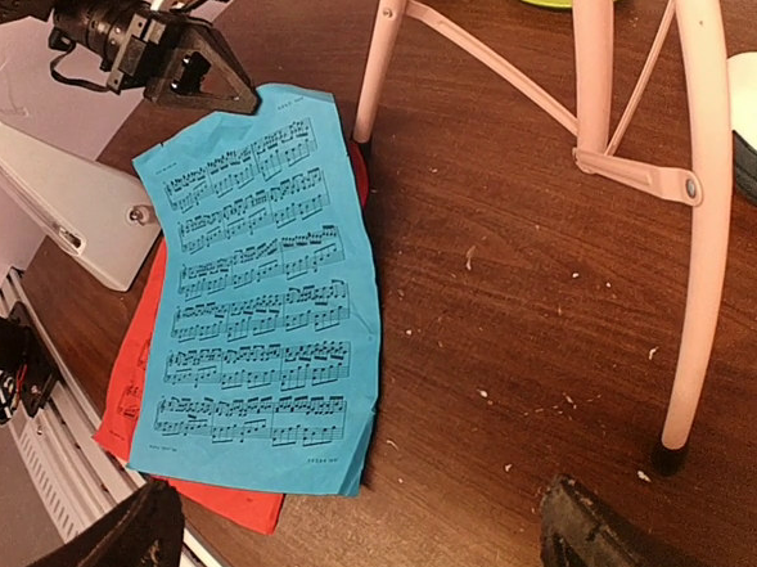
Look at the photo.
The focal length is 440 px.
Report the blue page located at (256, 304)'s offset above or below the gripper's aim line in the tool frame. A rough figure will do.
63 mm down
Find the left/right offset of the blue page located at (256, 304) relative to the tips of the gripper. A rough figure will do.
75 mm to the left
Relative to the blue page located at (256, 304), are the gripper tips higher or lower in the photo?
lower
